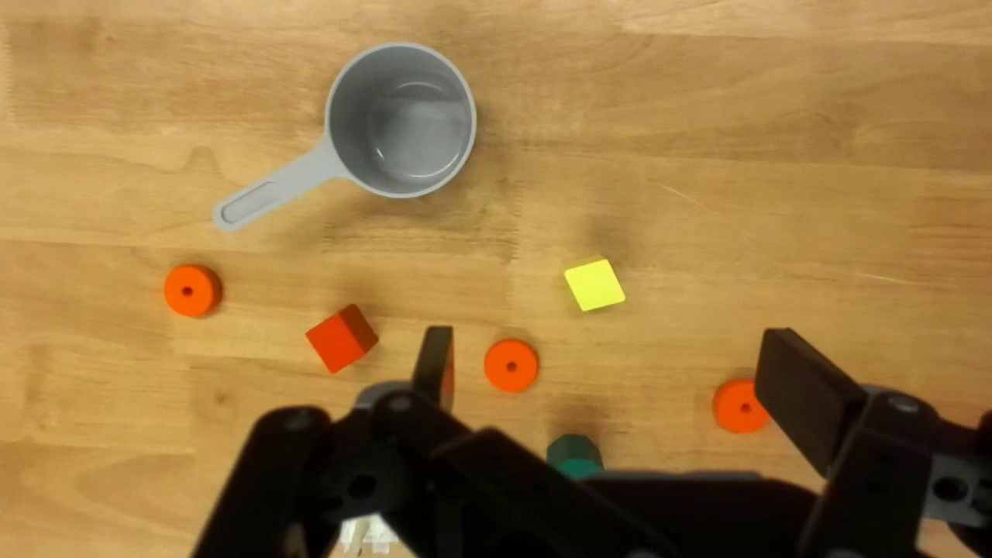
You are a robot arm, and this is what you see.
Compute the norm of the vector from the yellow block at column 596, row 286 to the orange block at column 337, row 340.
168 millimetres
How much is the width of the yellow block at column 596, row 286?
30 millimetres
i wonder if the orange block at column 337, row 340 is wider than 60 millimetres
no
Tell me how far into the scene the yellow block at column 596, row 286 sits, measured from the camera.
350 millimetres
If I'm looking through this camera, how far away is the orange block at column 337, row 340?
366 millimetres
